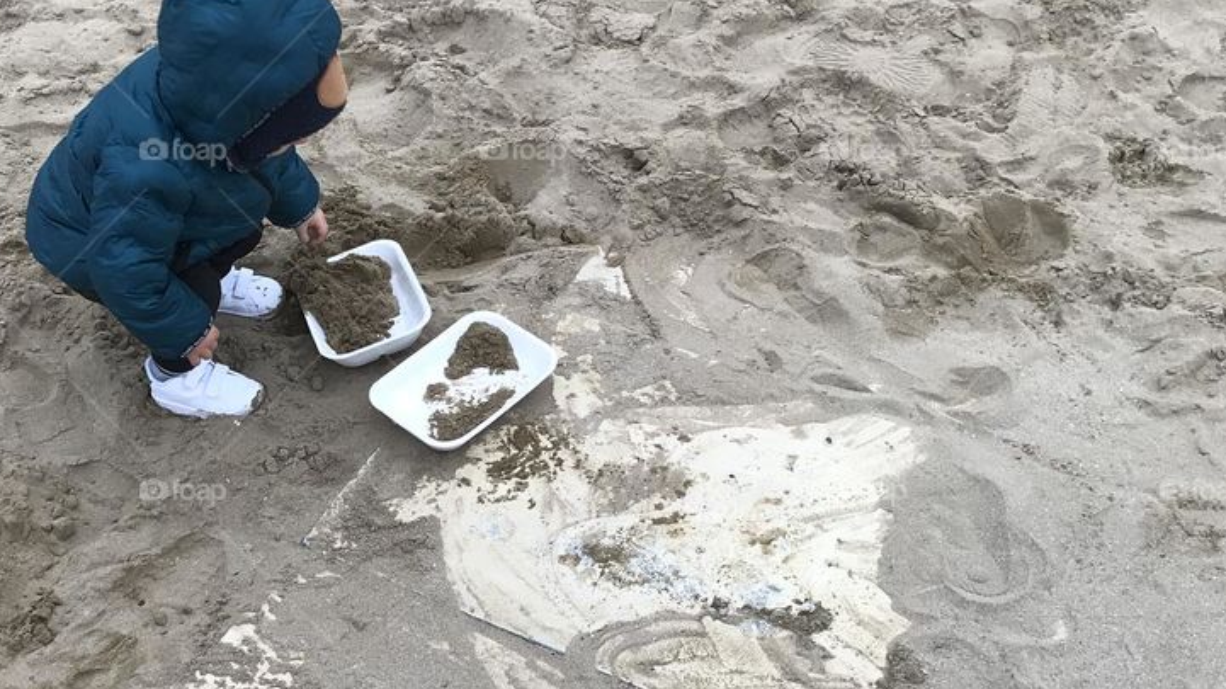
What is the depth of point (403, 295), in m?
3.36
